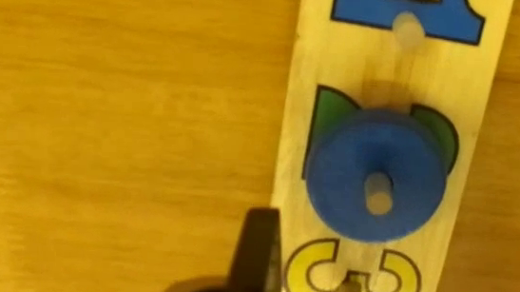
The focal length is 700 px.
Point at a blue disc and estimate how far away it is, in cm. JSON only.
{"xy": [380, 144], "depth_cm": 18.6}
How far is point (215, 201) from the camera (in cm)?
21.1
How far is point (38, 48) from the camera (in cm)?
19.1
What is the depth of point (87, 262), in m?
0.22
